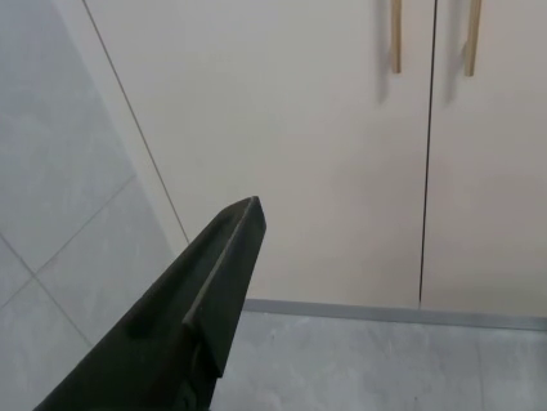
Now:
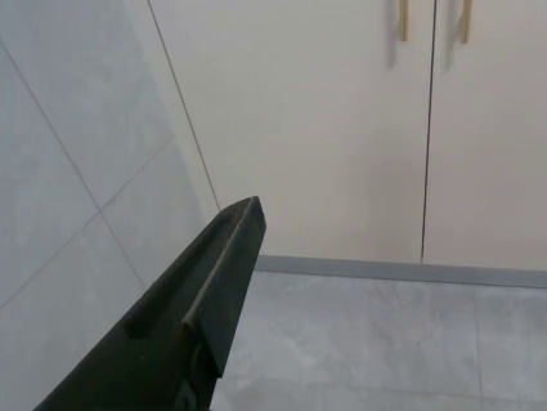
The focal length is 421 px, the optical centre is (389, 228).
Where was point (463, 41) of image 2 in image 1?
[468, 74]
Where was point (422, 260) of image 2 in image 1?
[420, 305]
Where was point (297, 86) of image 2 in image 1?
[273, 122]
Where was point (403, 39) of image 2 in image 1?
[396, 71]
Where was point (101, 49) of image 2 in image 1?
[32, 84]
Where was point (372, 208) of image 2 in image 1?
[363, 252]
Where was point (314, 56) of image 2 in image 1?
[291, 88]
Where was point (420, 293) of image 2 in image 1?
[418, 337]
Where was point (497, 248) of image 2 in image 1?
[504, 294]
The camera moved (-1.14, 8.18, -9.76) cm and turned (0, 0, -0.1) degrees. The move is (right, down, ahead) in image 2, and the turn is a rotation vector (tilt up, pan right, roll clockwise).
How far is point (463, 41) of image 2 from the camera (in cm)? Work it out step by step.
In image 1: (468, 74)
Lens distortion: small
With the camera's turn undone = (468, 74) rotated by (0, 0, 0.1) degrees = (468, 74)
Disparity in y = 74 - 41 = 33 px
Pixels from centre = 74 - 228 = -154 px
Depth = (focal length * move down - pixels from centre * move ahead) / disparity = (421 * 8.18 - (-154) * (-9.76)) / 33 = (3443.78 - 1503.04) / 33 = 1940.74 / 33 = 58.8 cm
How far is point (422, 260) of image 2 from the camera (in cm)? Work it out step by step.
In image 1: (420, 305)
Lens distortion: small
With the camera's turn undone = (420, 305) rotated by (0, 0, 0.1) degrees = (420, 305)
Disparity in y = 305 - 260 = 45 px
Pixels from centre = 305 - 228 = 77 px
Depth = (focal length * move down - pixels from centre * move ahead) / disparity = (421 * 8.18 - 77 * (-9.76)) / 45 = (3443.78 - (-751.52)) / 45 = 4195.3 / 45 = 93.2 cm
